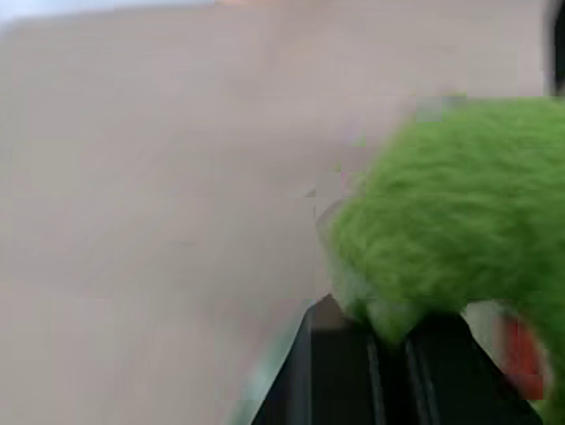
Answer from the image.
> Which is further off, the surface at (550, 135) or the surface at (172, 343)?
The surface at (172, 343), I'd say.
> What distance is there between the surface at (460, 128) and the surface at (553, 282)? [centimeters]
About 2.1 cm.
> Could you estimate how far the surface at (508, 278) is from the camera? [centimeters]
It's 7.2 cm away.
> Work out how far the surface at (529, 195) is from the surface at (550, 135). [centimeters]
Best guess: 0.8 cm.
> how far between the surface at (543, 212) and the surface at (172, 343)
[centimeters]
Around 29.6 cm.
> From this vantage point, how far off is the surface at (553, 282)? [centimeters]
Estimated at 7.0 cm.
